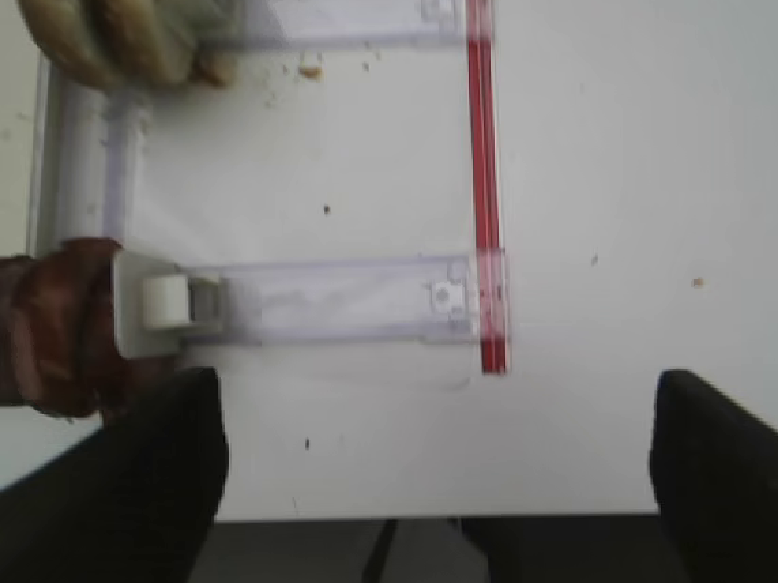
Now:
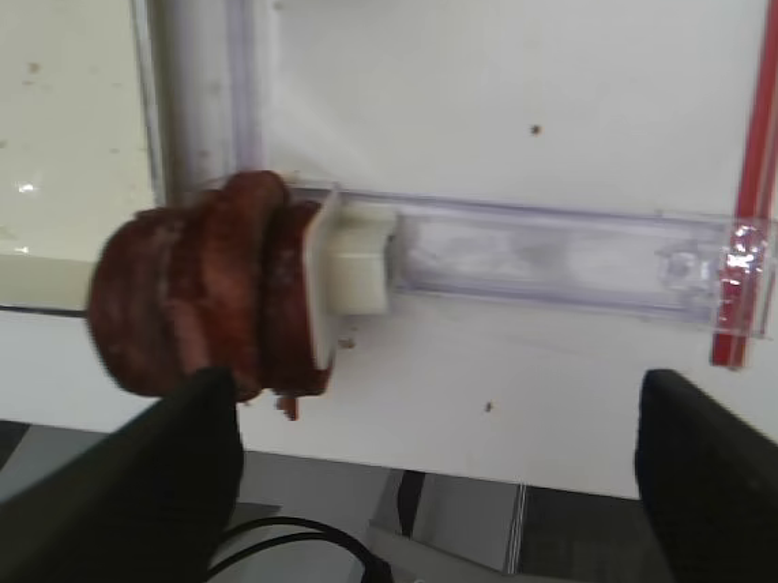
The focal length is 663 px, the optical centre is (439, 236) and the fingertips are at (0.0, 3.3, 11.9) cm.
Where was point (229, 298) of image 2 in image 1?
[54, 300]
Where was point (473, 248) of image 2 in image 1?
[282, 301]
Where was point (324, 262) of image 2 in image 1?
[136, 288]
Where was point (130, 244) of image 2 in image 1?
out of view
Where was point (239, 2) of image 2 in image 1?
[116, 150]
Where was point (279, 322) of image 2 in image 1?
[97, 328]
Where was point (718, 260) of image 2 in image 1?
[467, 284]
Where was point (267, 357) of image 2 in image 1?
[83, 353]
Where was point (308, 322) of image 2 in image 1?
[113, 319]
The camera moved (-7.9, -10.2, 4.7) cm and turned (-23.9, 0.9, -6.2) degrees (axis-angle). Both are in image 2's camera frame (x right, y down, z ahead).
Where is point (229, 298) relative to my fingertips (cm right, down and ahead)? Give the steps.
In image 1: (54, 300)
Lens distortion: small
With the camera's turn undone = (54, 300) rotated by (23.9, -0.9, 6.2) degrees = (26, -32)
Shift in y = -32 - 298 = -330 px
Pixels from centre = -32 - 236 = -268 px
Depth = (focal length · move down - pixels from centre · move ahead) / shift = (663 · (-10.2) - (-268) · 4.7) / (-330) = (-6762.6 - (-1259.6)) / (-330) = -5503 / (-330) = 16.7 cm
Right of the camera = (x - centre x) · depth / focal length = (229 - 439) · 16.7 / 663 = -5.3 cm
Down from the camera = (y - centre y) · depth / focal length = (298 - 236) · 16.7 / 663 = 1.6 cm
From the fingertips = (right, down, depth) - fingertips = (-5.3, 1.6, 16.7) - (0.0, 3.3, 11.9) = (-5.3, -1.7, 4.8) cm
Is that point where the fingertips would close? no
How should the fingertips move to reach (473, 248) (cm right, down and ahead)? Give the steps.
In image 1: (282, 301)
Lens distortion: small
With the camera's turn undone = (282, 301) rotated by (23.9, -0.9, 6.2) degrees = (271, -3)
Shift in y = -3 - 248 = -251 px
Pixels from centre = -3 - 236 = -239 px
Depth = (focal length · move down - pixels from centre · move ahead) / shift = (663 · (-10.2) - (-239) · 4.7) / (-251) = (-6762.6 - (-1123.3)) / (-251) = -5639.3 / (-251) = 22.5 cm
Right of the camera = (x - centre x) · depth / focal length = (473 - 439) · 22.5 / 663 = 1.2 cm
Down from the camera = (y - centre y) · depth / focal length = (248 - 236) · 22.5 / 663 = 0.4 cm
From the fingertips = (right, down, depth) - fingertips = (1.2, 0.4, 22.5) - (0.0, 3.3, 11.9) = (1.2, -2.9, 10.6) cm
Is that point where the fingertips would close? no
